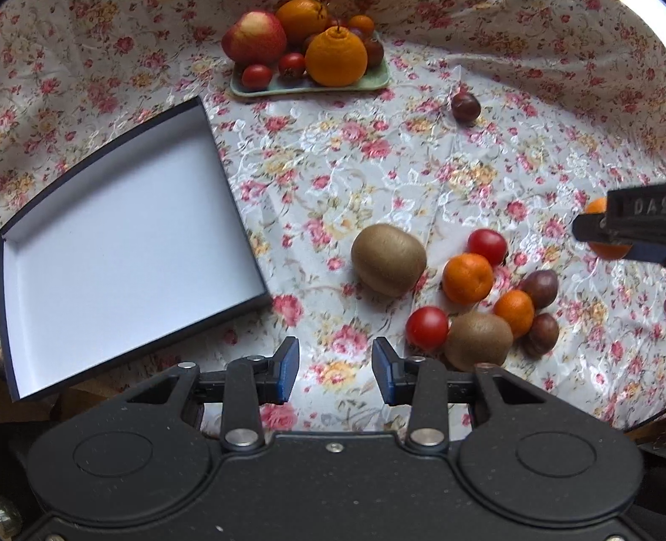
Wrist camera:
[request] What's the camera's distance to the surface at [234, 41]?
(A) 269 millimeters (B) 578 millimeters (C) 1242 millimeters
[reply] A
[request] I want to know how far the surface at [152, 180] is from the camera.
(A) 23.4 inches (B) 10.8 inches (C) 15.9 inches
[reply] B
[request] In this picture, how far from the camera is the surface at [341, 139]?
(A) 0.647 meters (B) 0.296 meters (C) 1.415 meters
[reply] B
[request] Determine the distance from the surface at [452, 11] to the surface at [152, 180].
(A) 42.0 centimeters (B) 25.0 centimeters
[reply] A
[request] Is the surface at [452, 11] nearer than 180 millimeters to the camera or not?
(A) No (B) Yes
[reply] A
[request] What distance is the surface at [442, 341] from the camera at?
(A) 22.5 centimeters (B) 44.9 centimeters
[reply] A
